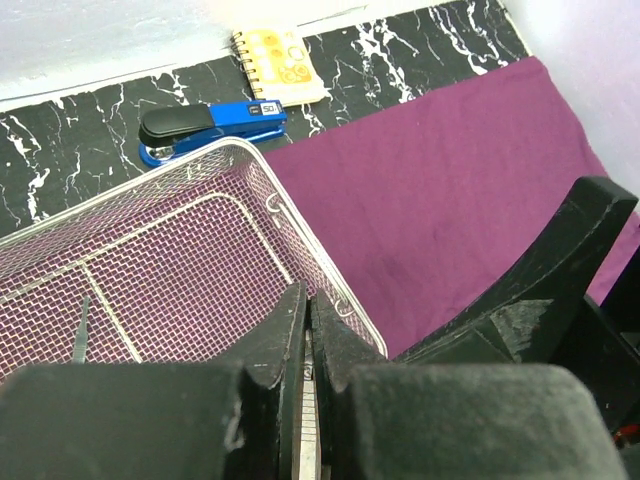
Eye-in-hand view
please estimate depth for the spot at (314, 199)
(Unit: inches) Format: JSON
Answer:
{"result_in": 16.9}
Which sits further from the lens, the spot at (64, 88) or the spot at (534, 128)? Format: JSON
Answer:
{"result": "spot at (534, 128)"}
Report the point-to-point distance between the spot at (290, 373) and the spot at (314, 199). (Unit: inches) Format: JSON
Answer:
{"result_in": 14.4}
Can you tell me whether the spot at (511, 187) or the spot at (193, 95) is closer to the camera? Format: JSON
Answer:
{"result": "spot at (193, 95)"}
Length of the straight line joining the spot at (511, 187) and the spot at (534, 128) (inches)? Format: JSON
Answer:
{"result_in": 4.3}
